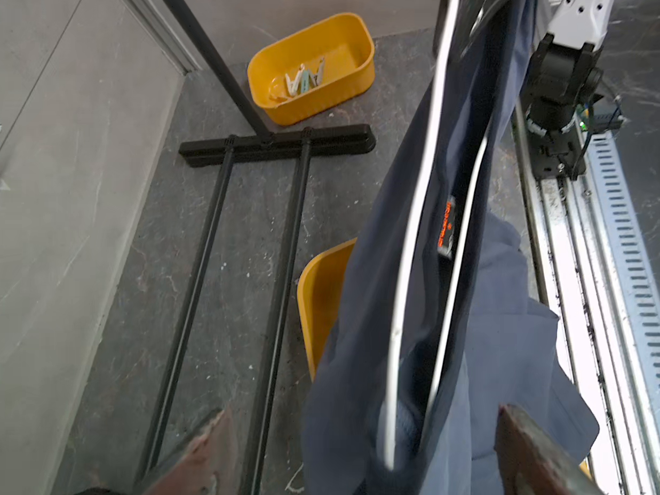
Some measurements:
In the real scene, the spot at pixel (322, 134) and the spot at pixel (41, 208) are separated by 45.5 centimetres, point to point.
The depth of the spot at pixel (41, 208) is 60.1 centimetres.
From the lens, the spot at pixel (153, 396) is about 58.0 centimetres away.
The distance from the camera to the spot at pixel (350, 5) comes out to 74.0 centimetres.
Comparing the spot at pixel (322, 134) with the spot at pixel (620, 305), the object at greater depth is the spot at pixel (322, 134).
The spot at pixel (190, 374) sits 57.4 centimetres from the camera.
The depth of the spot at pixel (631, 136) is 49.1 centimetres.
